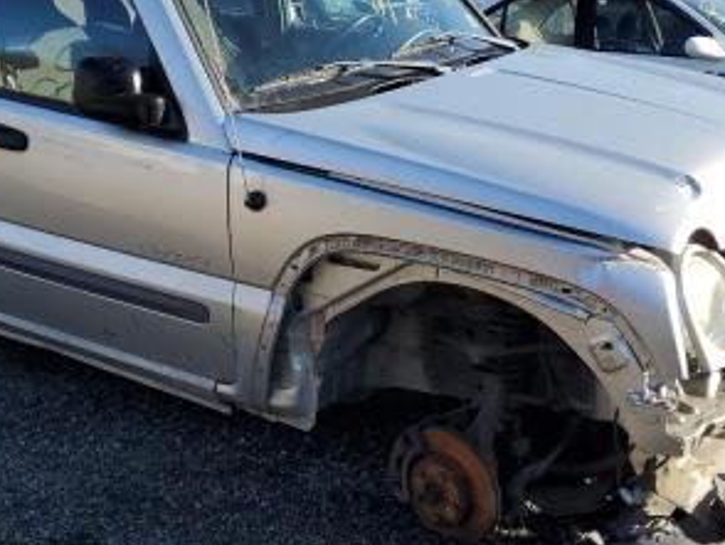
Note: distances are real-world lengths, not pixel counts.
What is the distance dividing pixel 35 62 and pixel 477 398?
1.87 m

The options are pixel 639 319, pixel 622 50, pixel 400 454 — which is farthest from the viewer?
pixel 622 50

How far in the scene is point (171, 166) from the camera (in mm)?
4018

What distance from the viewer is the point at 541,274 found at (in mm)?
3411

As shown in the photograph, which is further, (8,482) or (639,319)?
(8,482)

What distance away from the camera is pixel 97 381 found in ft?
17.0

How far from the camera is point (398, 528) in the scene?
4.07 metres

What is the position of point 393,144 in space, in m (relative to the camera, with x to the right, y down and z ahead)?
(0.09, -0.36, 3.71)

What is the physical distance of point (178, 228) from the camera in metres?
4.06

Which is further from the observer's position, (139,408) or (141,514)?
(139,408)

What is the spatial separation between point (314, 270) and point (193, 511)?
2.93ft

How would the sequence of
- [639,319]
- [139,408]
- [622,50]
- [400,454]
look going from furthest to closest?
[622,50] → [139,408] → [400,454] → [639,319]

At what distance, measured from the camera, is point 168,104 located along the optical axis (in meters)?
4.02

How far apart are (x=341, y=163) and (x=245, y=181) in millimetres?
333

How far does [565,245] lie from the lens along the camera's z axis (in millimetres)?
3369

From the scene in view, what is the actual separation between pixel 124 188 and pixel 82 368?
4.45ft

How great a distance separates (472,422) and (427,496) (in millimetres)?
256

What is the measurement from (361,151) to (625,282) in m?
0.85

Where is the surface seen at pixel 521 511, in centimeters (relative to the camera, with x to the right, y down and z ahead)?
(46, 68, 386)

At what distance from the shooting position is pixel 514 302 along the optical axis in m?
3.49

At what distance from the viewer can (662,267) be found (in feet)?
10.9

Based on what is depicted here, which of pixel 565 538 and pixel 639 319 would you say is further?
pixel 565 538

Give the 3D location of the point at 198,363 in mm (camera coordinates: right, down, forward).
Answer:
(-518, 287, 4178)
